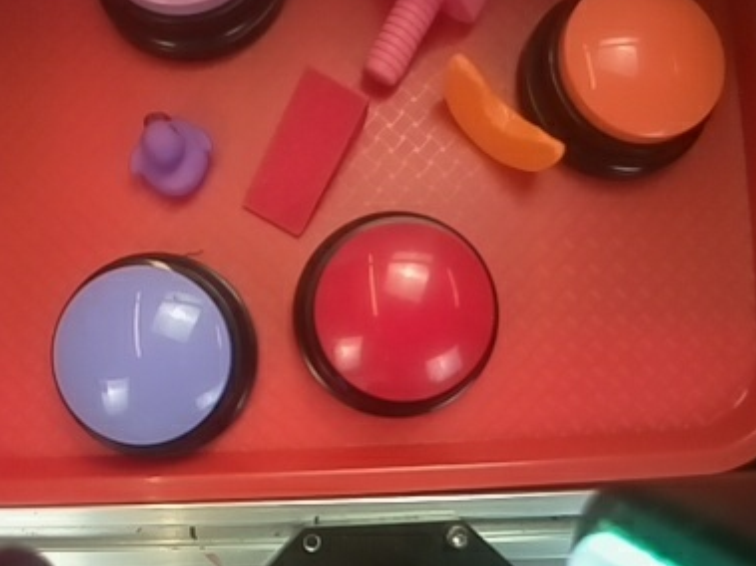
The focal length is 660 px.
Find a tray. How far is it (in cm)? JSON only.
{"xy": [683, 385], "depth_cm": 29.1}
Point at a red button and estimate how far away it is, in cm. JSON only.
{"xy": [397, 311], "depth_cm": 25.9}
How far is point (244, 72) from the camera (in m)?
0.292
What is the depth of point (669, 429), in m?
0.290
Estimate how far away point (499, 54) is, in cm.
29.5
